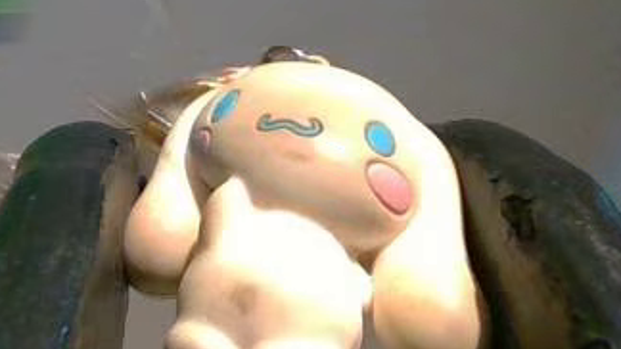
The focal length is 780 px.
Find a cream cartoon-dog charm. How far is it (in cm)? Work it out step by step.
Pixel: (296, 211)
Opposite edges: (135, 285), (458, 195)
Apparent size = sqrt((458 - 135)^2 + (285 - 195)^2) = 335 px
Actual size ≈ 3.7 cm
Distance from the camera = focal length * actual size / apparent size = 780 * 3.7 / 335 = 8.6 cm
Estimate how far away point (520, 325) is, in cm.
7.1
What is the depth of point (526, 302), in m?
0.07
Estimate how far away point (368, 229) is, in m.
0.08
